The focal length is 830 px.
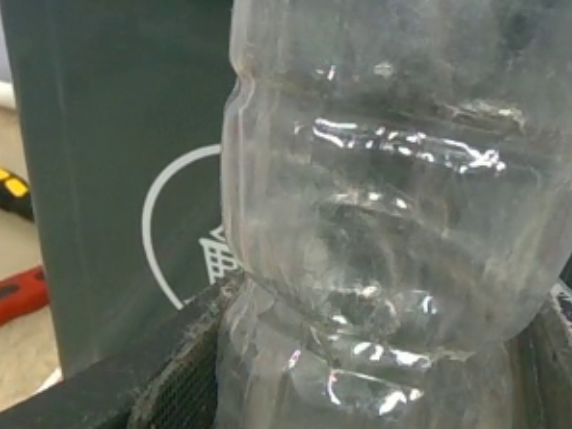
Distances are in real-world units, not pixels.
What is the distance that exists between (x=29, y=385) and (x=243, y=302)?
519 millimetres

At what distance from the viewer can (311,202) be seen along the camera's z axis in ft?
0.348

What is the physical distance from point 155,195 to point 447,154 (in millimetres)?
323

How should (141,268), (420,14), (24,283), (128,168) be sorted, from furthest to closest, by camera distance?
(24,283) → (141,268) → (128,168) → (420,14)

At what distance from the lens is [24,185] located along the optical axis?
76.1 centimetres

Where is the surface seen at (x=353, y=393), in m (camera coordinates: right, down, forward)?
(0.009, 0.023, 0.108)

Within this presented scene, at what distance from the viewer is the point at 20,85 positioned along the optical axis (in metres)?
0.414

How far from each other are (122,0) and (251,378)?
0.900ft

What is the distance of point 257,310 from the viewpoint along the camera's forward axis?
115mm

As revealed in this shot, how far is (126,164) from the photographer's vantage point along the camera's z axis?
0.410m

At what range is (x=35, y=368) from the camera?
612 millimetres

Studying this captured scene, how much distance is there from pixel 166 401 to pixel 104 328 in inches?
15.84

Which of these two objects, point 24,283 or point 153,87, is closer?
point 153,87

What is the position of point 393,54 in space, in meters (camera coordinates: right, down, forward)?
(0.013, -0.019, 0.098)

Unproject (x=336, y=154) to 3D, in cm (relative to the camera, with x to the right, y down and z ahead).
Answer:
(0.7, -0.7, 10.4)

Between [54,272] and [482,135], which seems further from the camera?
[54,272]

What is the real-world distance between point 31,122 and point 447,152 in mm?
353

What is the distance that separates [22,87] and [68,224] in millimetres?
76

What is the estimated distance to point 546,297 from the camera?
11.8cm

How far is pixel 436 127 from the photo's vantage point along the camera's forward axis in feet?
0.329

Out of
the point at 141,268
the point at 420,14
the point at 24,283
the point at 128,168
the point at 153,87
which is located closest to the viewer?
the point at 420,14

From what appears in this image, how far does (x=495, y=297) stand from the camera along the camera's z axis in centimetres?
10.7

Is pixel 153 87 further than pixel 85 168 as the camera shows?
No
